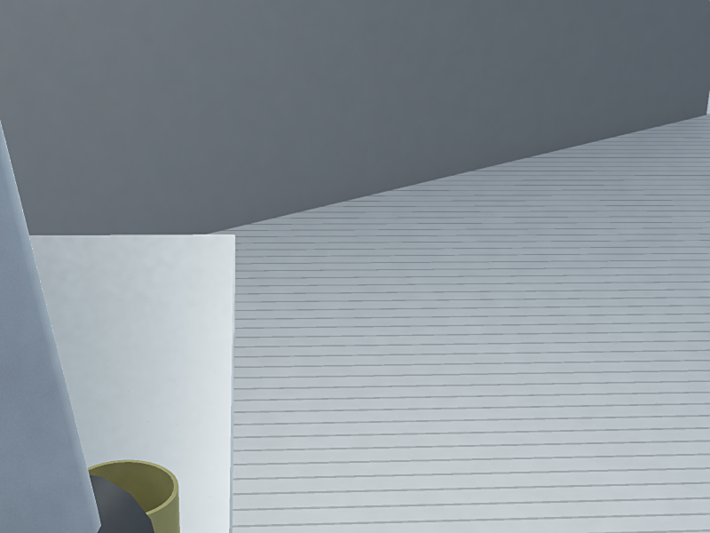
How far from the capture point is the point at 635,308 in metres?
3.38

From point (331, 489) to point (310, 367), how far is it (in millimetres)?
553

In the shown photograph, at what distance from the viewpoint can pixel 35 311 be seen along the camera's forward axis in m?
0.55

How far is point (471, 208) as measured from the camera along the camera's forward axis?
13.556ft

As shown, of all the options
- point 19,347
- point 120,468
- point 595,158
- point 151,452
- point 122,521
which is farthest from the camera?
point 595,158

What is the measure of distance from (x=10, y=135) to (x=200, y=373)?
234.4 cm

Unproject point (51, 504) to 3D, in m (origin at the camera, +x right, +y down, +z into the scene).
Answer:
(-0.138, 0.108, 0.567)

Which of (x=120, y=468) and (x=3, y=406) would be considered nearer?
(x=3, y=406)

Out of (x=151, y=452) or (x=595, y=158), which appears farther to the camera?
(x=595, y=158)

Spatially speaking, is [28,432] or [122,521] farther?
[122,521]

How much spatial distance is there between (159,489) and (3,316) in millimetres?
321

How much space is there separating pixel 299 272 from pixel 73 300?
226.7 centimetres

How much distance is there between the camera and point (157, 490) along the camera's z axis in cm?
83.4

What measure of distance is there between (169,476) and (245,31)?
3.01 meters

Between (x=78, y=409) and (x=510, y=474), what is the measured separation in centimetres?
160.5

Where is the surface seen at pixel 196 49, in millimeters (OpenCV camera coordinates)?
(-460, -630, 3610)

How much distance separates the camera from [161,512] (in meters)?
0.78

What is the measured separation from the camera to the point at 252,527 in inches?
92.49

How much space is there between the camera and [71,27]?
3.33 meters

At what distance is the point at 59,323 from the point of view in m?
1.24

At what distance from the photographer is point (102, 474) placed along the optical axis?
0.83 m

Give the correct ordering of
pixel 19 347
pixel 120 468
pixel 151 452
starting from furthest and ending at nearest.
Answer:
pixel 151 452, pixel 120 468, pixel 19 347

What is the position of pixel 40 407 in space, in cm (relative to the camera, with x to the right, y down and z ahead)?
(-14.1, 6.3, 55.6)
